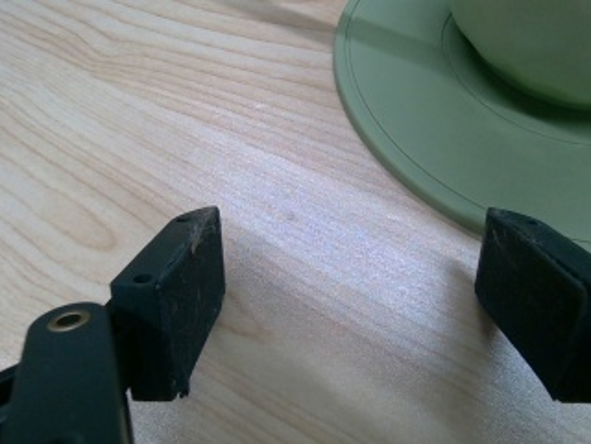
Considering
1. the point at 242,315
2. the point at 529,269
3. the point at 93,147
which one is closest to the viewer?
the point at 529,269

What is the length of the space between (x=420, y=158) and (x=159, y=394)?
0.299 ft

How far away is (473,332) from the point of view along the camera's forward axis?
9.7 centimetres

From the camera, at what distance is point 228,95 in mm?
139

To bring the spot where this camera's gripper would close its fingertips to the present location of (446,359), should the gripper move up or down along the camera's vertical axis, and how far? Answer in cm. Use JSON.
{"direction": "down", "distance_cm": 2.7}

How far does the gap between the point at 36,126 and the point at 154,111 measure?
38mm

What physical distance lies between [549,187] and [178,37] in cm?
13.9

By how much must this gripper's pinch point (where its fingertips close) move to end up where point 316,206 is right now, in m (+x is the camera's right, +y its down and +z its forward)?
(-0.009, -0.011, 0.005)

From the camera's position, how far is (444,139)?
4.73 inches

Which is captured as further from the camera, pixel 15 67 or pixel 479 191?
pixel 15 67

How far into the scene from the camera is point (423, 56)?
0.451 ft

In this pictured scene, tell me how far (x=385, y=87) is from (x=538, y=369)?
0.10m

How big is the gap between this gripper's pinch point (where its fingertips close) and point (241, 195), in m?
0.04

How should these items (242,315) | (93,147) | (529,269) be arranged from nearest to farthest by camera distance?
(529,269), (242,315), (93,147)

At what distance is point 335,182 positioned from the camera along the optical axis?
12.0 cm

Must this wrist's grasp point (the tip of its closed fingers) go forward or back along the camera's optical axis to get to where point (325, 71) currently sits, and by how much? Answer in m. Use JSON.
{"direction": "forward", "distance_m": 0.032}

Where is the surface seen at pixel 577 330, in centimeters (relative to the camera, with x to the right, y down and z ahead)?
(4.4, 1.7, 6.0)

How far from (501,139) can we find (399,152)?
0.03 meters

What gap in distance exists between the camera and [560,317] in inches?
2.48

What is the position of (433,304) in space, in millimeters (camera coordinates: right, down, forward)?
(35, 21, 101)

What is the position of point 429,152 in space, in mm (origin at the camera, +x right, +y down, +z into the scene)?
(40, -21, 118)

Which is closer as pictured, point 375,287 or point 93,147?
point 375,287

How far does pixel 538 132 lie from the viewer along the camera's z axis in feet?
0.39

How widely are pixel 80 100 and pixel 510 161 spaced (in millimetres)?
142

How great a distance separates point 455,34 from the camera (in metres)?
0.14

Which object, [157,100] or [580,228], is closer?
[580,228]

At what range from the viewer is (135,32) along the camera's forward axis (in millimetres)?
158
